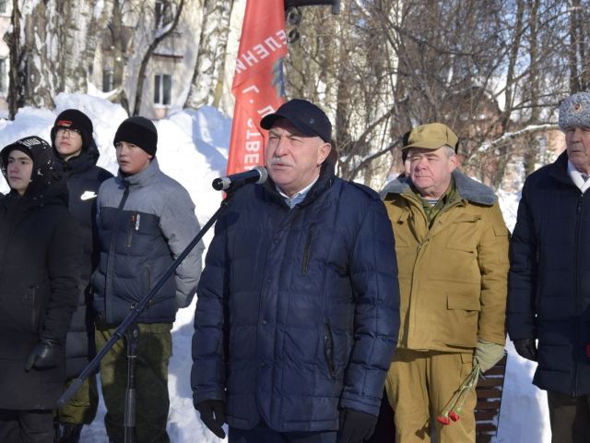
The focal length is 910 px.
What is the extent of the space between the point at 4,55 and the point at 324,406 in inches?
1416

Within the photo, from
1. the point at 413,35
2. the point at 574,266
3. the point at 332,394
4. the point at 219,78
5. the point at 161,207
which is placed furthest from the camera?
the point at 219,78

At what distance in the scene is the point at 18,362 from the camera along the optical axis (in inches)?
192

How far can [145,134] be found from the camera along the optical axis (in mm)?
5731

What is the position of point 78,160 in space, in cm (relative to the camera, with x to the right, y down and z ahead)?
(-146, -41, 614)

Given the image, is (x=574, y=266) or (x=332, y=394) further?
(x=574, y=266)

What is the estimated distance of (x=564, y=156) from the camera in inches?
185

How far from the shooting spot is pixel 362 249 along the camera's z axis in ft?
12.0

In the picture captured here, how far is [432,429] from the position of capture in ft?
16.1

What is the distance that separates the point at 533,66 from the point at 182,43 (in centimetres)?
2841

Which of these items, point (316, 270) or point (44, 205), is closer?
point (316, 270)

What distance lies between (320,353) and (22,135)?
373 inches

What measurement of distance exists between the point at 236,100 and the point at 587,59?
6.08 metres

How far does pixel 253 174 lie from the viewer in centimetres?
375

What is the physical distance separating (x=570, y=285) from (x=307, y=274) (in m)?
1.62

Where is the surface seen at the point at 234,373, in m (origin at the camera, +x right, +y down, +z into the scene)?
(-0.24, 0.61, 3.66)

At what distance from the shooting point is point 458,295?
4774 millimetres

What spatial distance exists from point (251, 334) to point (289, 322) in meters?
0.18

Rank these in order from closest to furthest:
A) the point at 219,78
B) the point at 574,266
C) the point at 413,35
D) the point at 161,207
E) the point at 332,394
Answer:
1. the point at 332,394
2. the point at 574,266
3. the point at 161,207
4. the point at 413,35
5. the point at 219,78

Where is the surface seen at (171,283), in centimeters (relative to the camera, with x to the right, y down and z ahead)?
(-77, 39, 567)

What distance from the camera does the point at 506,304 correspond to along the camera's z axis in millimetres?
4811

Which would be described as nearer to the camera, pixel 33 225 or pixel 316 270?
pixel 316 270

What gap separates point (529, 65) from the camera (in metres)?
12.5
